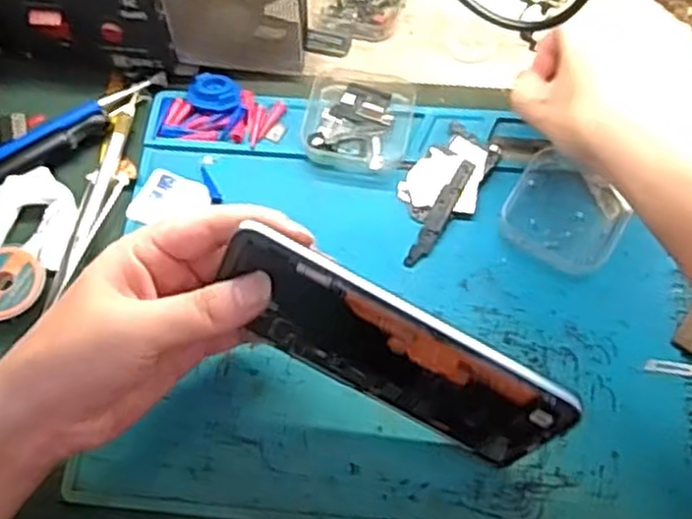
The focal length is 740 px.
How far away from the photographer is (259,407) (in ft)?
1.261

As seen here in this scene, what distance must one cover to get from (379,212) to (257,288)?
0.447 feet

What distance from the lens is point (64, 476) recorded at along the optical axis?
0.363 meters

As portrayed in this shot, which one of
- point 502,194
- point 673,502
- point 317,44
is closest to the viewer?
point 673,502

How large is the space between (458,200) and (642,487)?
17.9 cm

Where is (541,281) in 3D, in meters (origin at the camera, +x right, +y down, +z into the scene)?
(0.108, 0.012, 0.410)

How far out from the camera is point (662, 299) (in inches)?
15.71

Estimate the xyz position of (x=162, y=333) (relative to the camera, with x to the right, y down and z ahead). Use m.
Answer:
(-0.075, 0.030, 0.301)

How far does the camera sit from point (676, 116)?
32.0cm

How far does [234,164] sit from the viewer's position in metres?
0.447

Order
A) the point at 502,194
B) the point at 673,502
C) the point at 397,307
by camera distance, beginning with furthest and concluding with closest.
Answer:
the point at 502,194 → the point at 673,502 → the point at 397,307

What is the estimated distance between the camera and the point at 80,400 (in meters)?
0.301

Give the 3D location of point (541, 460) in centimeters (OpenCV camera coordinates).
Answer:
(9.7, 10.0, 36.9)

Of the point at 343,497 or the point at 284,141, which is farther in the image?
the point at 284,141

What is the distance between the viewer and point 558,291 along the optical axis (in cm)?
40.6

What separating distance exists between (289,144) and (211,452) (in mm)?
188

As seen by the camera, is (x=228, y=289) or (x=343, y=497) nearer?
(x=228, y=289)

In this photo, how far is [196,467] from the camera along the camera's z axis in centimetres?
37.0

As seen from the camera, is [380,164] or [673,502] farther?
[380,164]

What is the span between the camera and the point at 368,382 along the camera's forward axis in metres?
0.347

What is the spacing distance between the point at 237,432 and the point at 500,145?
224mm

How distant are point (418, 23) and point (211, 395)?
0.278 meters

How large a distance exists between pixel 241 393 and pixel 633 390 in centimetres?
20.4
